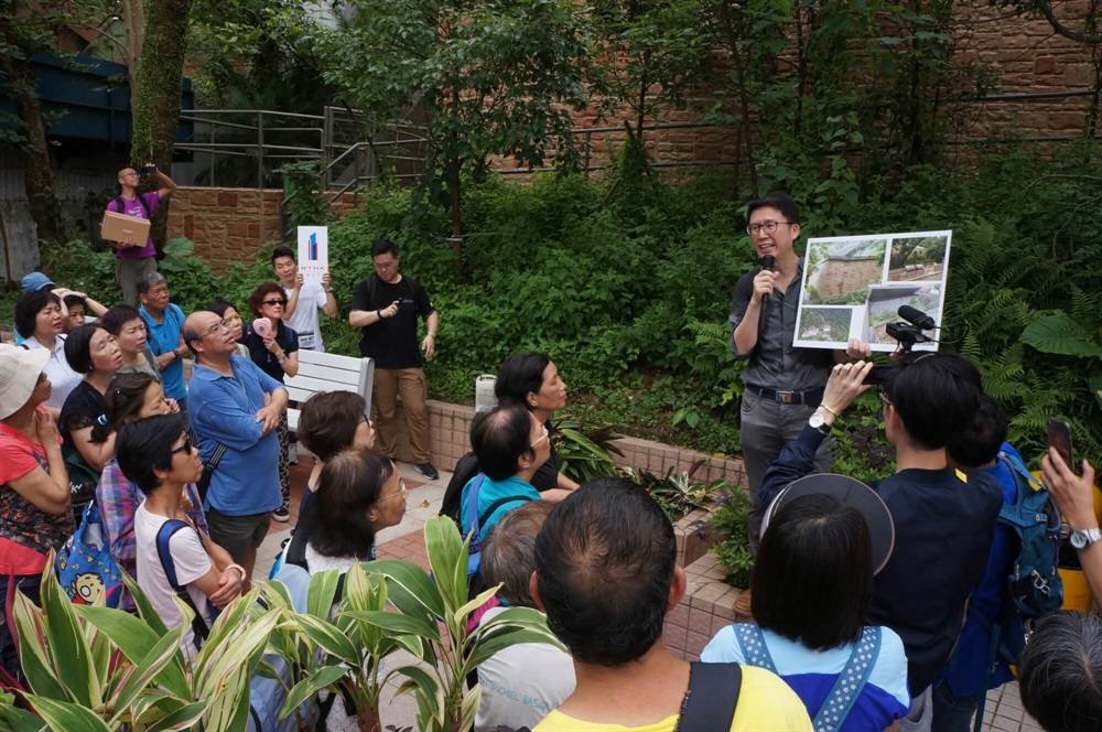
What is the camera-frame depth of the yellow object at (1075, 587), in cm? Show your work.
Opposite edges: (1073, 569), (1078, 611)
Real span across the line of sight: about 15.6 cm
Span in the image = sqrt((1078 - 1073)^2 + (611 - 569)^2) = 42 px
Focal length: about 810 px
Depth = focal length * real span / span in the image = 810 * 15.6 / 42 = 300.9 cm
